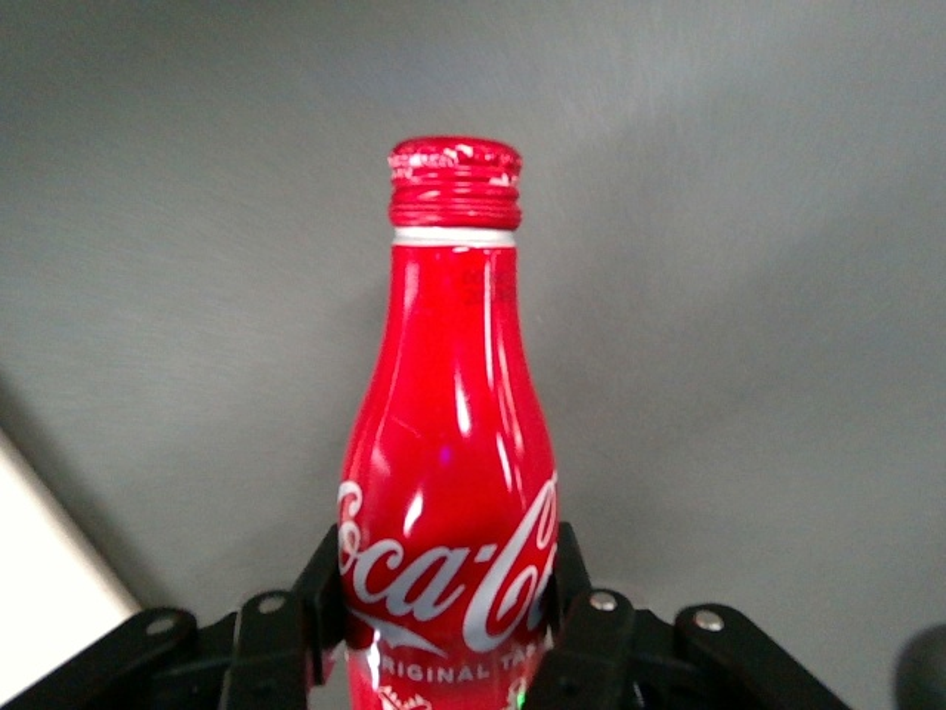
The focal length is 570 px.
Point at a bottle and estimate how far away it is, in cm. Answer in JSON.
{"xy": [448, 496], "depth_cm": 11.4}
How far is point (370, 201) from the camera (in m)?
0.22
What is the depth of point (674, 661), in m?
0.10
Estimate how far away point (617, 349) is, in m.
0.23
